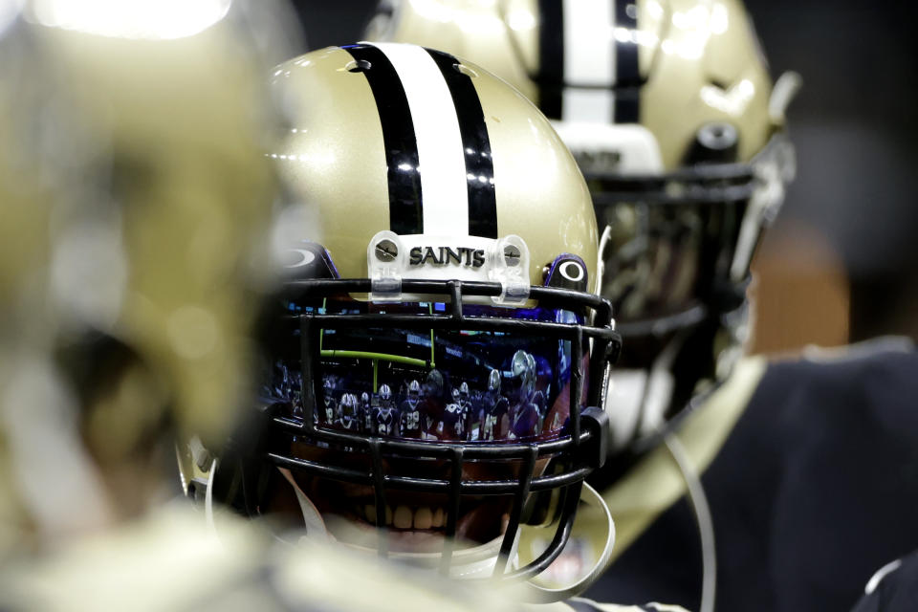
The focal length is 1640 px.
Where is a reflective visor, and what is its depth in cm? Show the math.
Position in the image: (432, 376)
Opposite edges: (272, 367), (587, 382)
Size in pixels = sqrt((587 - 272)**2 + (382 - 367)**2) = 315 px
Real size ~ 22.0 cm
Distance from the camera = focal length * real size / size in pixels = 1640 * 22.0 / 315 = 114.5 cm
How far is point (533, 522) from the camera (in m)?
1.275
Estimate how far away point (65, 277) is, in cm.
75.5
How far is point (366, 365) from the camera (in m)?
1.136
